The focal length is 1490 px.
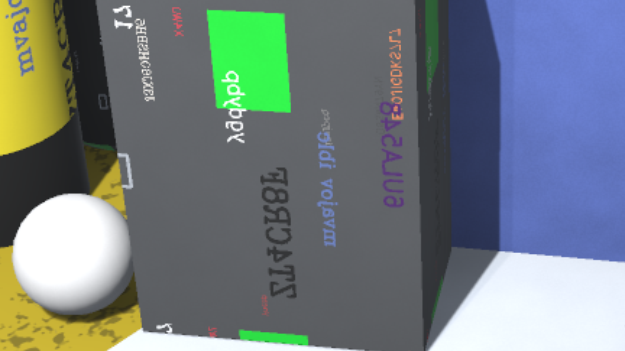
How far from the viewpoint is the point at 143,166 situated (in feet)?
1.62

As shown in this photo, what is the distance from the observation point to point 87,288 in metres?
0.52

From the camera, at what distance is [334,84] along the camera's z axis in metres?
0.46

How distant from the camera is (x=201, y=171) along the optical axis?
489mm

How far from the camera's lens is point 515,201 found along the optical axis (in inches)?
21.54

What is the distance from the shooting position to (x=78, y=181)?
602 mm

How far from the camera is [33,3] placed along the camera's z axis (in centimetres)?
55.2
